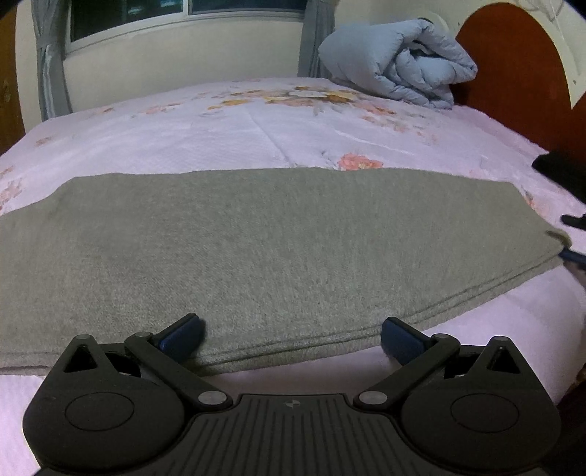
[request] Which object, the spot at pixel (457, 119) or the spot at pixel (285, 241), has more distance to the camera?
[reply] The spot at pixel (457, 119).
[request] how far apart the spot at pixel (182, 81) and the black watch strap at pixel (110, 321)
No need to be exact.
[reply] This image doesn't seem to have a black watch strap in it.
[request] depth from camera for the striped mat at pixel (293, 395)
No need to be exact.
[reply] I don't see any striped mat in this image.
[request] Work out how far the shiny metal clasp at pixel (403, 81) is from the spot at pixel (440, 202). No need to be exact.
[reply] I'd need a view that shows the shiny metal clasp, and this one doesn't.
